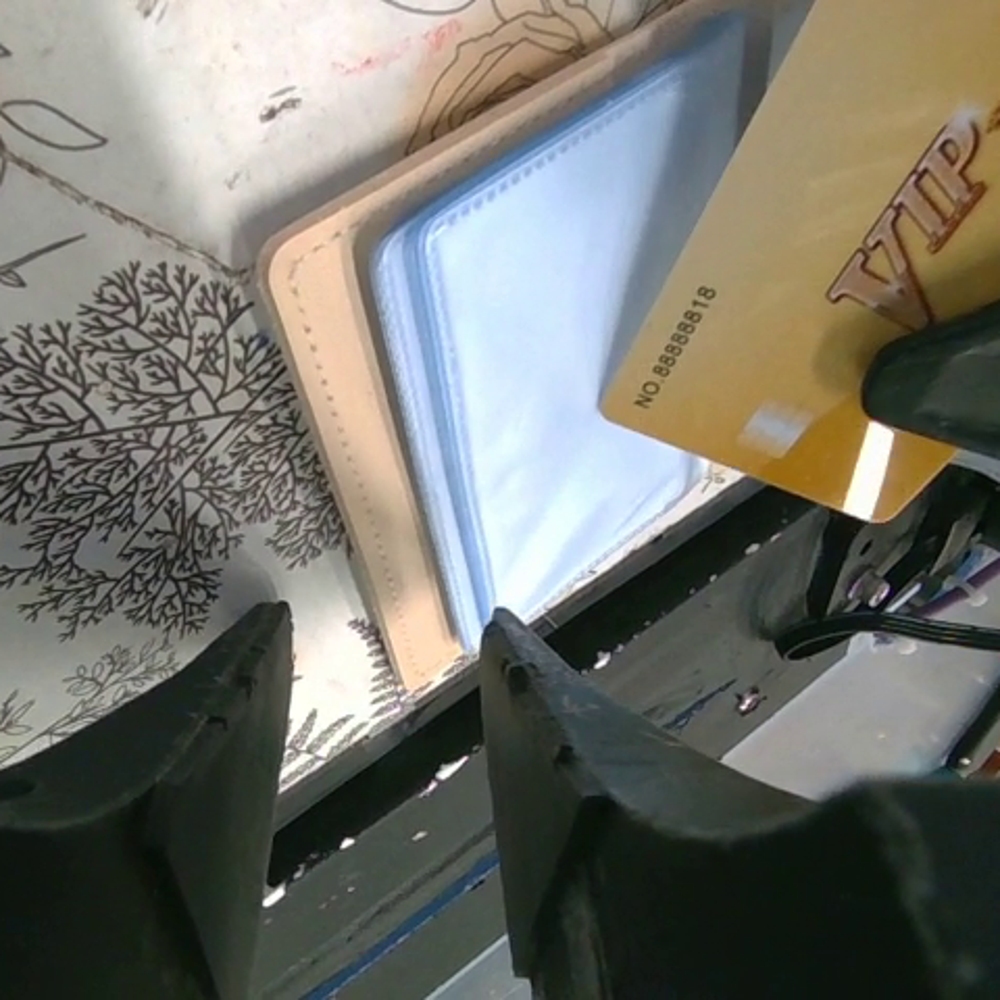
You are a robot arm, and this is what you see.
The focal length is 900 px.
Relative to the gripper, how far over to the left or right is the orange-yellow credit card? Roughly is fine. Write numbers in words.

Right eight centimetres

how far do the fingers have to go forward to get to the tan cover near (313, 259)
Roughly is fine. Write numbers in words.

One centimetre

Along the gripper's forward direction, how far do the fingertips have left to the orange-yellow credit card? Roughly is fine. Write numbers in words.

Three centimetres

